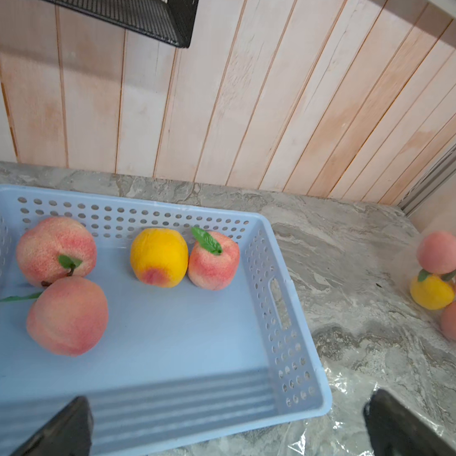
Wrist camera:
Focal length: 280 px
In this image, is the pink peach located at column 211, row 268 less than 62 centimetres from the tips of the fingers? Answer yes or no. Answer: yes
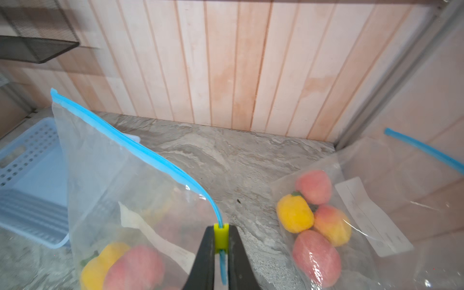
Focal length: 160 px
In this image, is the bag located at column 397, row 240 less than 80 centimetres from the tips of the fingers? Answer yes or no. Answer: yes
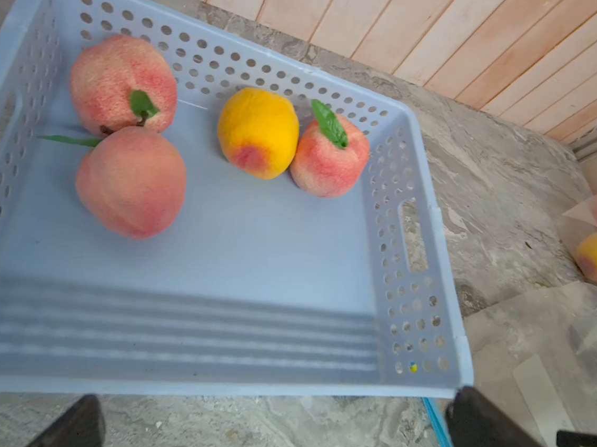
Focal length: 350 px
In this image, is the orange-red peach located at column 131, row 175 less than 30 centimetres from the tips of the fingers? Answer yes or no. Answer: yes
